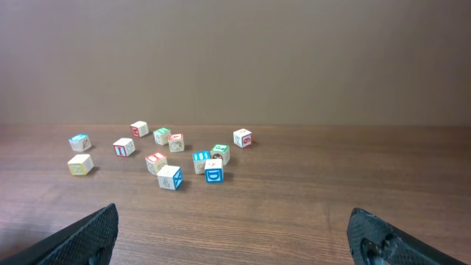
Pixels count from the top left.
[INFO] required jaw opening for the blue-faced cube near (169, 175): 40 mm.
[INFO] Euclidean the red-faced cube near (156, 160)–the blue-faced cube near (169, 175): 58 mm.
